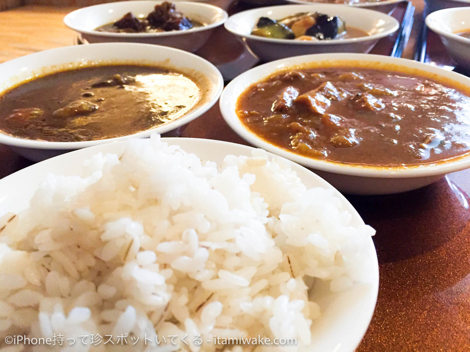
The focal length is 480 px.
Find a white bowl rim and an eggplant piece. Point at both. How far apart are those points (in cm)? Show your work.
White bowl rim: pixel (316, 42), depth ≈ 35.2 cm
Eggplant piece: pixel (272, 29), depth ≈ 40.0 cm
Difference across the image ≈ 3.8 cm
Depth difference = 40.0 - 35.2 = 4.8 cm
Total distance = sqrt(difference across the image^2 + depth difference^2) = sqrt(3.8^2 + 4.8^2) = 6.1 cm
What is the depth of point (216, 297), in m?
0.192
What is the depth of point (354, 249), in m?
0.197
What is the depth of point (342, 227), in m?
0.203
